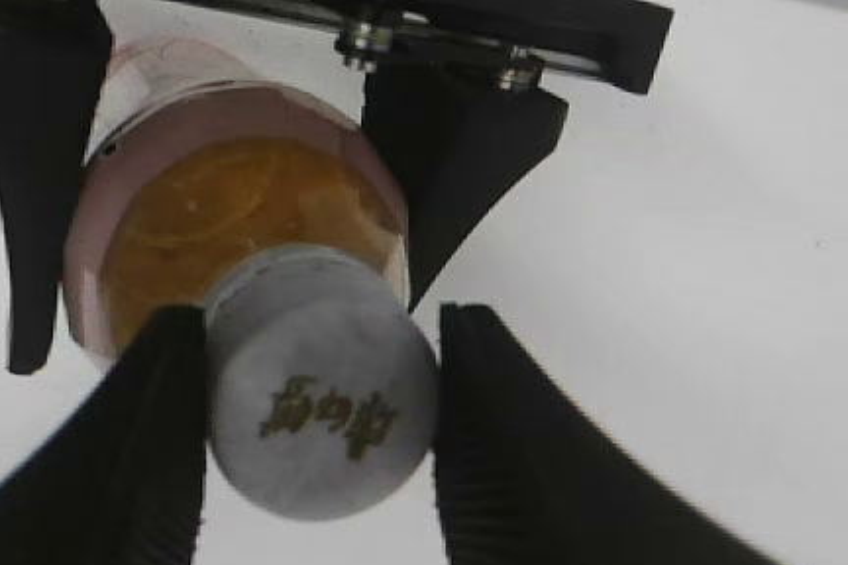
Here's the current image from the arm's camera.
up-down alignment to the bottle at x=216, y=216, tool frame:
Up: 8 millimeters
lateral correction for the bottle at x=216, y=216:
Left: 16 millimeters
the cap at x=324, y=412 distance (gripper tips):
10 millimeters
forward reach from the gripper tips to the bottle at x=216, y=216:
31 millimeters
